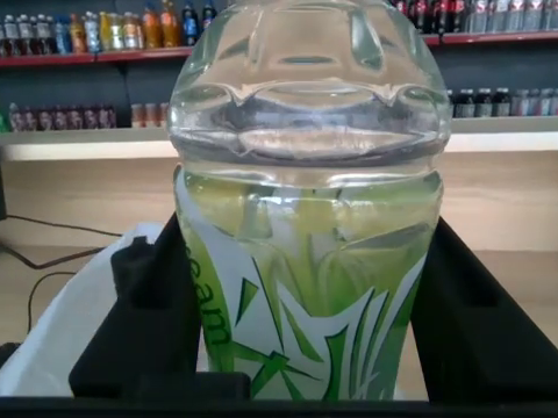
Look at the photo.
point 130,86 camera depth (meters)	1.820
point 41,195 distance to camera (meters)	0.539
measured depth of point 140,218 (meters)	0.539
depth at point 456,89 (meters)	1.757
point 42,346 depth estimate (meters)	0.208
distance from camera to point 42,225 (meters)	0.548
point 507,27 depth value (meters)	1.587
